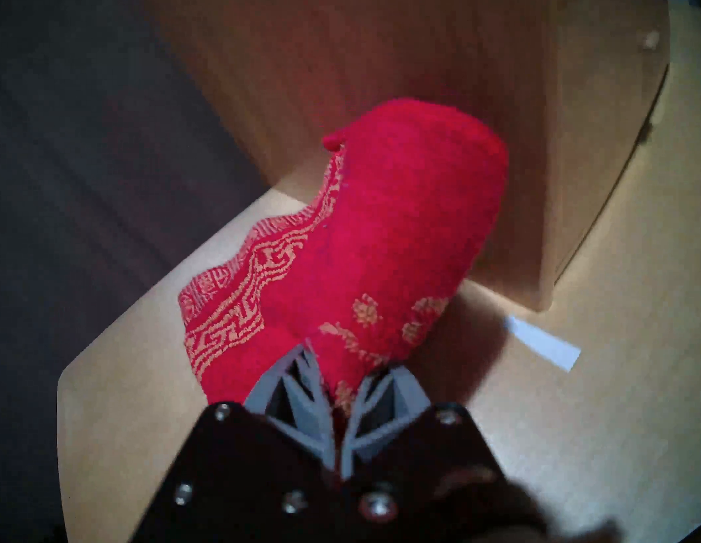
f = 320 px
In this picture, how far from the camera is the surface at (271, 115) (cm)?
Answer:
23.1 centimeters
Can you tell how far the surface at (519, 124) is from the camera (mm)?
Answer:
103 millimeters
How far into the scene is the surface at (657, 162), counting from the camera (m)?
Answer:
0.212 meters
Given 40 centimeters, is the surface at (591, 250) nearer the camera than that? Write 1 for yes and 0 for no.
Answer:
1
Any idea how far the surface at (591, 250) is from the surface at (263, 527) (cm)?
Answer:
23.2 centimeters
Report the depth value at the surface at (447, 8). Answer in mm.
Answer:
86 millimeters
